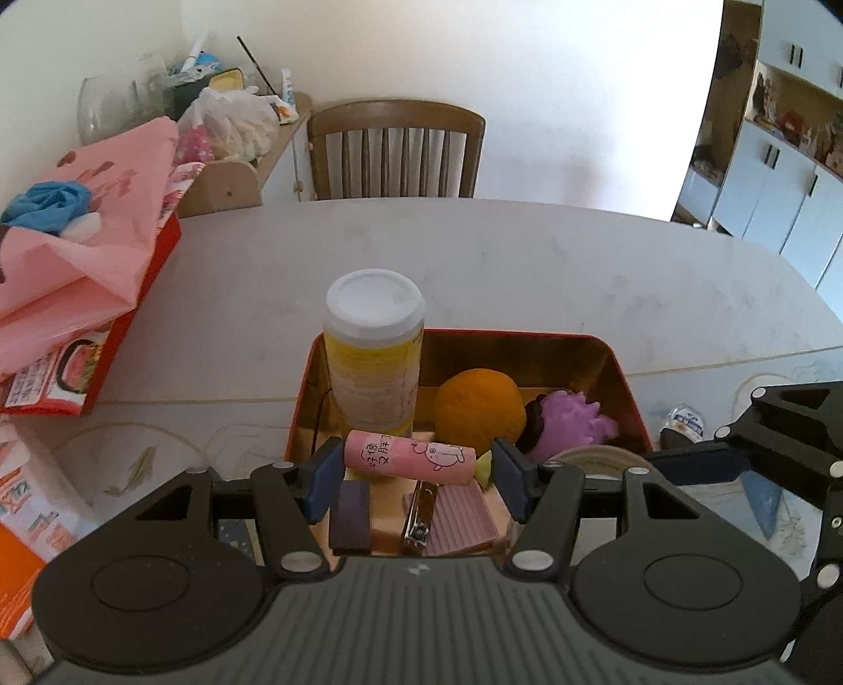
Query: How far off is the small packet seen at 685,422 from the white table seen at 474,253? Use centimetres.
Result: Approximately 26.2 cm.
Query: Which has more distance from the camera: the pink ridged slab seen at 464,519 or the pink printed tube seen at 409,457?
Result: The pink ridged slab.
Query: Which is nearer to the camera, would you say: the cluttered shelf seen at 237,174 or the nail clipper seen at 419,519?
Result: The nail clipper.
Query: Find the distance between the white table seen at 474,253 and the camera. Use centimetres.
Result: Approximately 40.0 cm.
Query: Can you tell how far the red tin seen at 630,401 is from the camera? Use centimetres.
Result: Approximately 19.9 cm.
